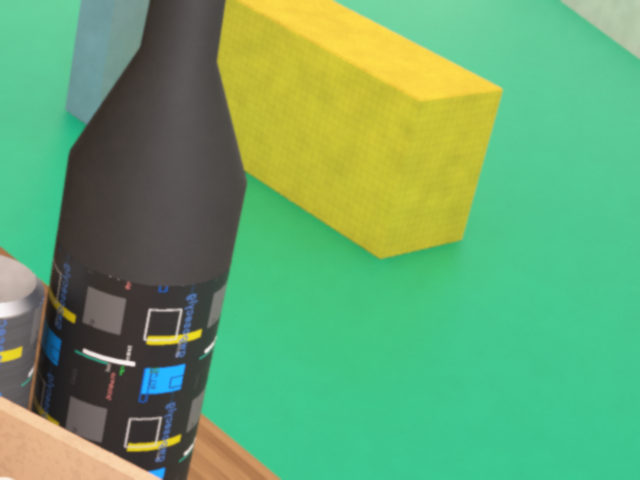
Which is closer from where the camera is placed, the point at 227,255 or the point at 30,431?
the point at 30,431

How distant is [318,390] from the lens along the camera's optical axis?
252.2 cm

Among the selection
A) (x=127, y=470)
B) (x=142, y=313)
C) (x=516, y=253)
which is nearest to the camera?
(x=127, y=470)

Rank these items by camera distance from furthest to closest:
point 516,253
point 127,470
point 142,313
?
point 516,253 > point 142,313 > point 127,470

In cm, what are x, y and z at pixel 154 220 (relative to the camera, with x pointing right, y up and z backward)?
(-6.7, 0.8, -60.9)

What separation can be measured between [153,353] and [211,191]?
0.247 ft

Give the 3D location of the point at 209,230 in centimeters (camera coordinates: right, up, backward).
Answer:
(-4.5, 0.4, -62.2)

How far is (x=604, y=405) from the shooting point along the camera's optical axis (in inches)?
105.47

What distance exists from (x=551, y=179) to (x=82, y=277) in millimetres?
3074

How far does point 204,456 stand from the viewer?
0.787 meters

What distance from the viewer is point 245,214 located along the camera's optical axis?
3.088 meters

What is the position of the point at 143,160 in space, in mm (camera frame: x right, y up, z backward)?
(-70, 32, -605)

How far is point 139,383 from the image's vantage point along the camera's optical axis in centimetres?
64.2

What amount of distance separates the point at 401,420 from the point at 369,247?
2.026 feet

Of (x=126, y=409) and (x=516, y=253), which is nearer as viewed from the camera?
(x=126, y=409)

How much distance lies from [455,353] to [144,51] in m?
2.171

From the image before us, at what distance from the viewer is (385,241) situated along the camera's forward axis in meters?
3.008

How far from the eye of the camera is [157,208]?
0.607m

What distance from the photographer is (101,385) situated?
25.29 inches

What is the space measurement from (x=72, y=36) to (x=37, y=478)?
11.015 ft

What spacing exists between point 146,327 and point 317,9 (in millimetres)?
2692

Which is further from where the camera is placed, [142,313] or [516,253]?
[516,253]

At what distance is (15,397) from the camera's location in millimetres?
640
